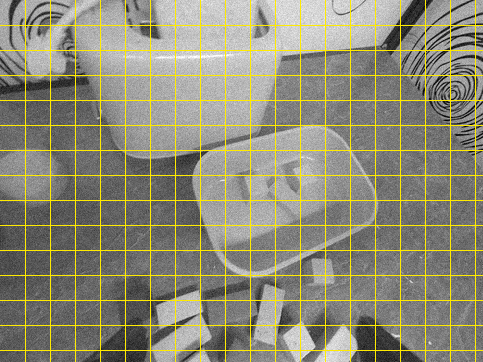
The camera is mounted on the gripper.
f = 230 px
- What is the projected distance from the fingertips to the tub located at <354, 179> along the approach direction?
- 26.1 centimetres
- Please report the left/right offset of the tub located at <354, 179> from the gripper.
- Right by 16.1 centimetres
